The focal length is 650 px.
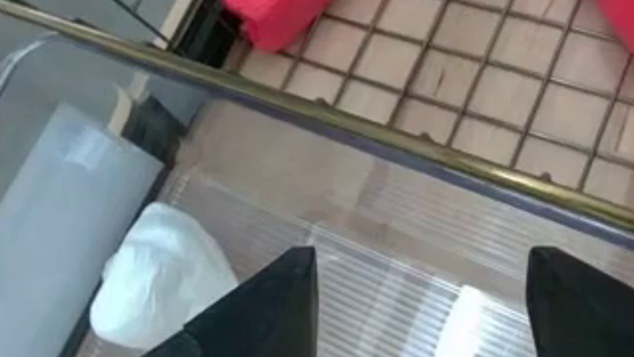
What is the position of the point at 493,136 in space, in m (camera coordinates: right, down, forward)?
(0.076, -0.018, 0.271)

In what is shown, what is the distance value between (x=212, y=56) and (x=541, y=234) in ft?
0.582

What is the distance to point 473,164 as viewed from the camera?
14.2 centimetres

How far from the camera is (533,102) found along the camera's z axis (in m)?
0.269

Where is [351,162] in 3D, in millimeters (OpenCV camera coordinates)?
(16, -7, 290)

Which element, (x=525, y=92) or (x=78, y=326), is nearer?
(x=525, y=92)

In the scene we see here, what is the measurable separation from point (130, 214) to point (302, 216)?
0.079 meters

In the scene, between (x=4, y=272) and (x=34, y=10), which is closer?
(x=34, y=10)

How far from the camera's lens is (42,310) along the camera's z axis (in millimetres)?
279

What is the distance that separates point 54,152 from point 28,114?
19mm

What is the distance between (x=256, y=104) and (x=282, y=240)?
0.126 m

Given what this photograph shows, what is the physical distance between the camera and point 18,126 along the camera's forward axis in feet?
0.803

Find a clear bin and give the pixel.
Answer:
(36, 234)

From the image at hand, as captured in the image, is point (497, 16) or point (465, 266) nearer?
point (465, 266)

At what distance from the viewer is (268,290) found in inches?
3.51

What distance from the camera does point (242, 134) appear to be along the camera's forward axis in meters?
0.313

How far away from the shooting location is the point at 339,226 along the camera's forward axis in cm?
28.3

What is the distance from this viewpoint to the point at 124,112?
0.279 m
